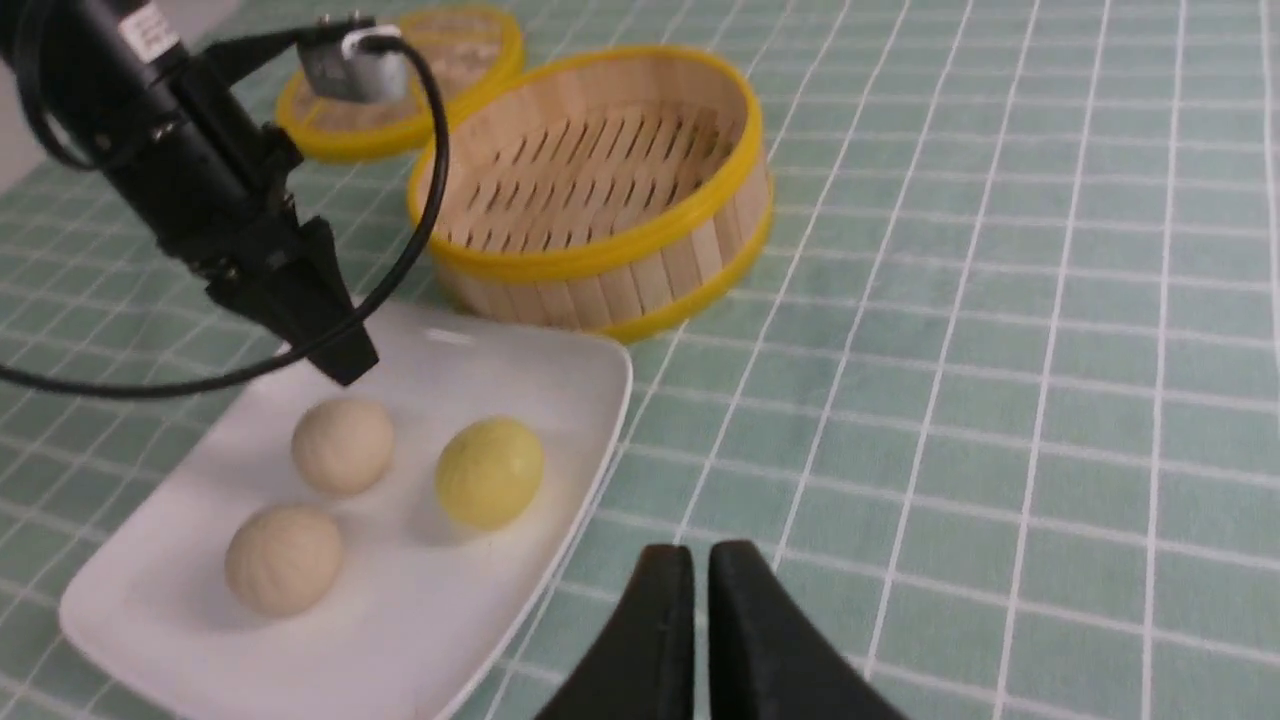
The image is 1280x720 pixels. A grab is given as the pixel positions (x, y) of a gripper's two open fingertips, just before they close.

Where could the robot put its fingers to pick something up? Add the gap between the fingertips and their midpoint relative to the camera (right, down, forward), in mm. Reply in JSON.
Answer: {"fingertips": [[425, 549], [570, 431]], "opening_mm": 90, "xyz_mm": [-78, 55, 444]}

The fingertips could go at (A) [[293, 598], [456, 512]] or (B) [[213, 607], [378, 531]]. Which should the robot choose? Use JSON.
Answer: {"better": "B", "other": "finger_hits_object"}

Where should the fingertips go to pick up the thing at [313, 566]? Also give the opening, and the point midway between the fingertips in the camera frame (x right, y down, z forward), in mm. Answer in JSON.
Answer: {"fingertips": [[217, 595], [379, 548]], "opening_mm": 82, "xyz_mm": [-174, 94, 440]}

